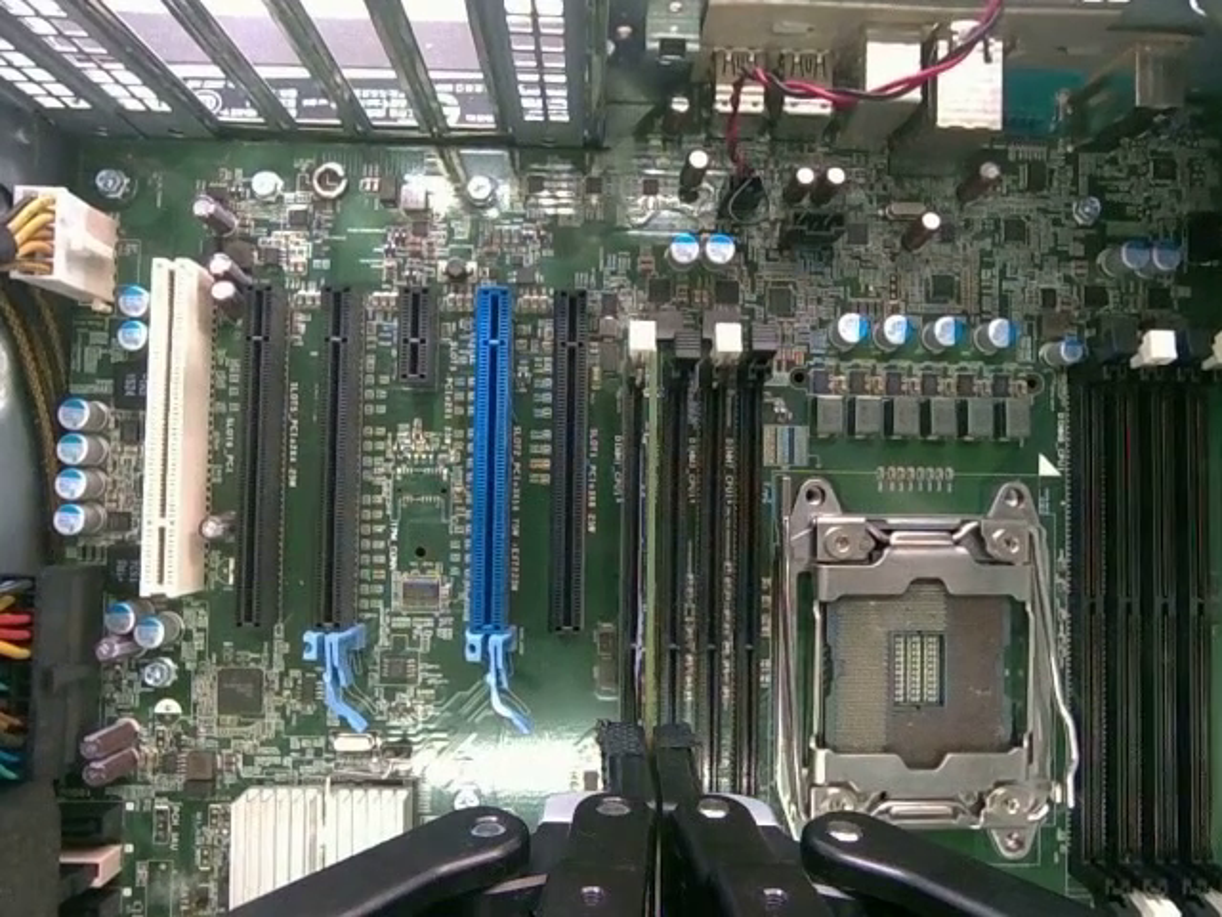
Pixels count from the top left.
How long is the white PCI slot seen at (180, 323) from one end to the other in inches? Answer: 3
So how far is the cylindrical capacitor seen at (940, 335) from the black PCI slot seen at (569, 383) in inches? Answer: 4
